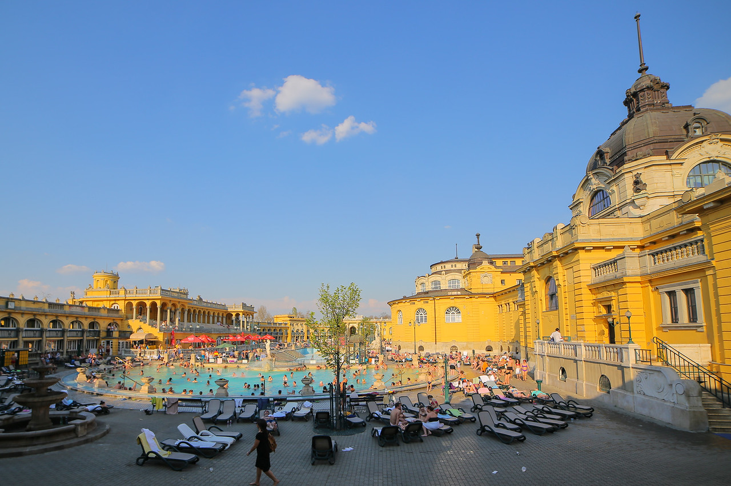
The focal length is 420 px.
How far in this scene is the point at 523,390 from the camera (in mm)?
23016

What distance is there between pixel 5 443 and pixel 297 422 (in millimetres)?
8908

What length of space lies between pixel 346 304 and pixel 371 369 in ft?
73.5

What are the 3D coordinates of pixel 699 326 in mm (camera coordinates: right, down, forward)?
(13319, 3321, 16859)

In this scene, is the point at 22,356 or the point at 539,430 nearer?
the point at 539,430

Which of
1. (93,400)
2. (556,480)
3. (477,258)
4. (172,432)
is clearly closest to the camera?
(556,480)

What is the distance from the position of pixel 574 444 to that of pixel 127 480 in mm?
12220

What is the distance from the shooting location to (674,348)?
55.4 feet

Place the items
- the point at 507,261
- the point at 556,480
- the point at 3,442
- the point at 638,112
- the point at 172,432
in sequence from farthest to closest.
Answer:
the point at 507,261 → the point at 638,112 → the point at 172,432 → the point at 3,442 → the point at 556,480

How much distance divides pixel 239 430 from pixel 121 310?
182 ft

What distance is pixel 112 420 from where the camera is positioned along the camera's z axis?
16.5m

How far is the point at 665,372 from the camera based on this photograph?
1442 cm

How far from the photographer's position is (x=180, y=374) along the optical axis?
3819cm

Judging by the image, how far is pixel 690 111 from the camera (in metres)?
27.1

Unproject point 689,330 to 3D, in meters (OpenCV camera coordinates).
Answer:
(13.40, 3.64, 17.50)

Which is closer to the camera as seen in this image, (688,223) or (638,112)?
(688,223)

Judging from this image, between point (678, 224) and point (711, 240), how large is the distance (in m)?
4.00

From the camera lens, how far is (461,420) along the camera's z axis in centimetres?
1571

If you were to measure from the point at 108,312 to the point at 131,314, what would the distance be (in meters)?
11.0

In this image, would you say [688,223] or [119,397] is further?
[119,397]

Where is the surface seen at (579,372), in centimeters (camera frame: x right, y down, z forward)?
(1031, 625, 2041)

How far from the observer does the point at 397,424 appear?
13961 mm

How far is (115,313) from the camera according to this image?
5550 centimetres
